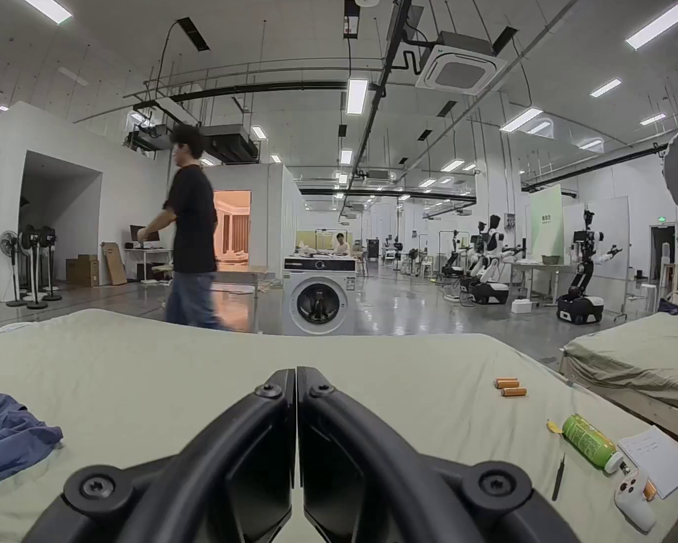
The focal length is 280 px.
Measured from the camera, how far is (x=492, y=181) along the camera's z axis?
6.502 meters

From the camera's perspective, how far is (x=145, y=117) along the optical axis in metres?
4.637

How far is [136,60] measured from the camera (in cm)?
419.0

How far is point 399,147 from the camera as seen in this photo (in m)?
8.892

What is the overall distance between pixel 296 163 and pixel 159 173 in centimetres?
436.3

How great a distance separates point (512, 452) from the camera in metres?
0.417

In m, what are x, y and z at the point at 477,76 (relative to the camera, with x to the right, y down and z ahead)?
(1.999, -2.567, 2.982)

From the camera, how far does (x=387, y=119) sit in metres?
8.265

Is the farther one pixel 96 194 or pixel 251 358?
pixel 96 194

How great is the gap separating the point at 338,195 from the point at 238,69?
461.4cm

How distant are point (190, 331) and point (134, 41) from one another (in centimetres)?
679.1

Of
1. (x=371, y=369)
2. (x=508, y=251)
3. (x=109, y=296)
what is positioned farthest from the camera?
(x=508, y=251)

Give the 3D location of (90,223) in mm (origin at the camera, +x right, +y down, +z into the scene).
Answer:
(-4977, -886, 4117)

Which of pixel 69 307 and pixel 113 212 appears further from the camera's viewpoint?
pixel 113 212

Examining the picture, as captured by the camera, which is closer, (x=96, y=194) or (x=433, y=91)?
(x=96, y=194)

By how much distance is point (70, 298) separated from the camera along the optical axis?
3053 millimetres

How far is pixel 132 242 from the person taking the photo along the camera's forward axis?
519.7cm

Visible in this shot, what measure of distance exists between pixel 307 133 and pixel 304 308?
7.813 metres

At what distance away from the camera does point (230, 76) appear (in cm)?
555.3

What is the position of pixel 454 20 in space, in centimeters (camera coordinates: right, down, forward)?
(244.3, -464.6, 368.9)

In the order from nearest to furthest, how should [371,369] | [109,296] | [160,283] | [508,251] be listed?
[371,369]
[109,296]
[508,251]
[160,283]

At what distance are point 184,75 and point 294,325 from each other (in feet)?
23.052

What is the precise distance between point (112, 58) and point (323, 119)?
6.455 metres
